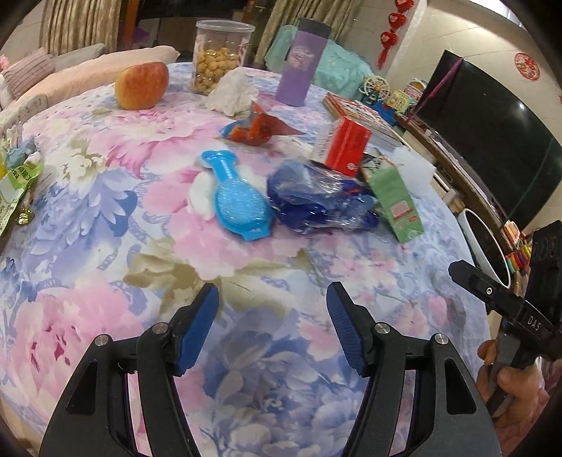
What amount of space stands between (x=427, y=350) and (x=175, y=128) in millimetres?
302

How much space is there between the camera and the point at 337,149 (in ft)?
0.559

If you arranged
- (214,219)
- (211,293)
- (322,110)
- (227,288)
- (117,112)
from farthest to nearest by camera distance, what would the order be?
(322,110) → (117,112) → (214,219) → (227,288) → (211,293)

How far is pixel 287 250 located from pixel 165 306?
0.320ft

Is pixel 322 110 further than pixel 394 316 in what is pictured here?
Yes

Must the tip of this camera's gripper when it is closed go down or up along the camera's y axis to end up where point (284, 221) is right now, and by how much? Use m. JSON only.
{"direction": "up", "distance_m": 0.042}

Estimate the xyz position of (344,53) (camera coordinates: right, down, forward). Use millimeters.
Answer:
(736, -1761, 1516)

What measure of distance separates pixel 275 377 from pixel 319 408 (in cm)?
3.7

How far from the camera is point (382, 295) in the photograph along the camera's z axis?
0.165 m

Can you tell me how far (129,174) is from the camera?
0.561 feet

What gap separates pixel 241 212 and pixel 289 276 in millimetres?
59

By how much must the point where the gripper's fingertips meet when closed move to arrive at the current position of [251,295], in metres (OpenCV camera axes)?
(-0.012, 0.007, 0.008)

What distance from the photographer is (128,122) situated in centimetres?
21.8

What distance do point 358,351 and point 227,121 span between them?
29.6cm

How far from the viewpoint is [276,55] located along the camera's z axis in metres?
1.700

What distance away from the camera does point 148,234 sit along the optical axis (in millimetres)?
143

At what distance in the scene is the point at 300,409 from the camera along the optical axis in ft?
0.317

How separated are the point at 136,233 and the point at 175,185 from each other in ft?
0.194

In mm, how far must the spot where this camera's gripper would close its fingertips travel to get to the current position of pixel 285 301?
20

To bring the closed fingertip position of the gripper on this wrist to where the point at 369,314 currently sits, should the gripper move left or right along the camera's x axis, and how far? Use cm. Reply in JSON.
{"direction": "right", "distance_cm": 4.4}

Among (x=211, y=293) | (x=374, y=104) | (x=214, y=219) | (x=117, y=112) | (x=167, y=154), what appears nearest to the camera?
(x=211, y=293)

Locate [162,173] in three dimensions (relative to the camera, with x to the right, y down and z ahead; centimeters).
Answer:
(-10.1, -5.5, 18.2)

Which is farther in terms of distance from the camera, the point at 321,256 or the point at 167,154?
the point at 167,154

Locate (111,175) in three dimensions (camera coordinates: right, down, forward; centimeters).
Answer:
(-15.4, -5.4, 16.4)

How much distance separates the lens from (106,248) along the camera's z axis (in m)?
0.125

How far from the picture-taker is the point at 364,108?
18.87 inches

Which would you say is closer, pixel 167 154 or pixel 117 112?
pixel 167 154
